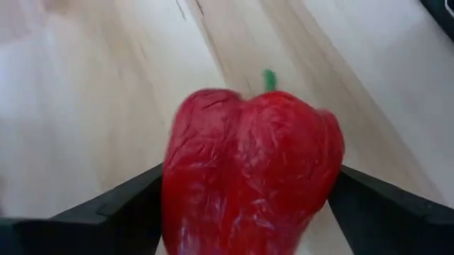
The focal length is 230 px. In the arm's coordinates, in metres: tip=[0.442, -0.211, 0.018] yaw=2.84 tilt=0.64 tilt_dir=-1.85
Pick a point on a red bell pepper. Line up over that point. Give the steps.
Red bell pepper: pixel (247, 170)
Spot straight below the gripper: (250, 169)
Offset right in the image ≈ -0.004 m
Offset up in the image ≈ -0.005 m
Image right, in the arm's axes = (cos(yaw), sin(yaw)) = (cos(2.84), sin(2.84)) = (-0.955, 0.297)
Image up, in the arm's axes = (-sin(yaw), cos(yaw)) = (-0.297, -0.955)
Move = offset right × image right + offset up × image up = -0.004 × (-0.955, 0.297) + (-0.005) × (-0.297, -0.955) = (0.005, 0.004) m
Goal = tip + move = (0.442, -0.211) + (0.005, 0.004) = (0.447, -0.207) m
Distance to move = √(0.005² + 0.004²) = 0.006 m
Lined up before the move (within 0.02 m)? 0.006 < 0.02, so yes
